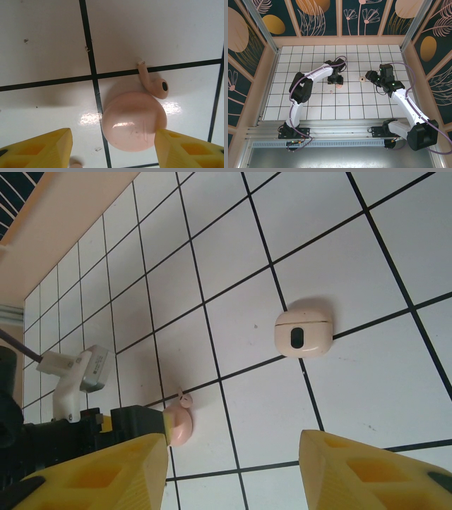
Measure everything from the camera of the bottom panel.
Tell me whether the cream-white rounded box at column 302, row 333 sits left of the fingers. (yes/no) No.
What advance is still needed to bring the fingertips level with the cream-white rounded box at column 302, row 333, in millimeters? 157 mm.
